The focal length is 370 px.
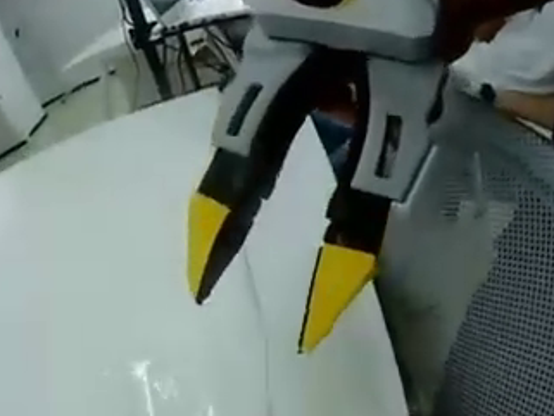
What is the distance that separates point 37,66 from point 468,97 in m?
5.189

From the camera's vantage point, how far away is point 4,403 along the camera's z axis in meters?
0.273

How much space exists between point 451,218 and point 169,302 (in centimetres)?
26.2

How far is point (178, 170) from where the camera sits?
51.5 centimetres

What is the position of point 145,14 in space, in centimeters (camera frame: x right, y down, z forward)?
(-30.9, -49.7, 77.9)

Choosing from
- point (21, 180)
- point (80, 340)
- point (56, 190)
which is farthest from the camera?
point (21, 180)

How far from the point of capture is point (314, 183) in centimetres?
42.6

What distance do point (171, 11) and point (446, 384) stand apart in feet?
2.916

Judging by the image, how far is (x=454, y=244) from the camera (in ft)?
0.801

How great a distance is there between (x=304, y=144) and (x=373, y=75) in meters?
0.361

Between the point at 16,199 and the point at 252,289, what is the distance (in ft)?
1.956

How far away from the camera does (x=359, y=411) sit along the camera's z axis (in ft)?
0.742

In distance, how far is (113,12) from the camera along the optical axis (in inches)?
146.99

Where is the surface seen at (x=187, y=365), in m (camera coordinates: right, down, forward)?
(-0.076, 0.130, 0.280)

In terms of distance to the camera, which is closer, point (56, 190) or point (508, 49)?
point (56, 190)

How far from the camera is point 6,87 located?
2965 millimetres

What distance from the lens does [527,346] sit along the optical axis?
172 millimetres

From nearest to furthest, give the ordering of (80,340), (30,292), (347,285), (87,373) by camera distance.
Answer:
1. (347,285)
2. (87,373)
3. (80,340)
4. (30,292)

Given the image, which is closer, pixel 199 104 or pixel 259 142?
pixel 259 142

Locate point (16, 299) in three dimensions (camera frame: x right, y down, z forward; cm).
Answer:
(-35.1, 10.5, 39.0)

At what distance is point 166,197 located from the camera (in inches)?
18.47

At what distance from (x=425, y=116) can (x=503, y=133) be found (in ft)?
0.395

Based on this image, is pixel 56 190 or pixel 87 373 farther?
pixel 56 190
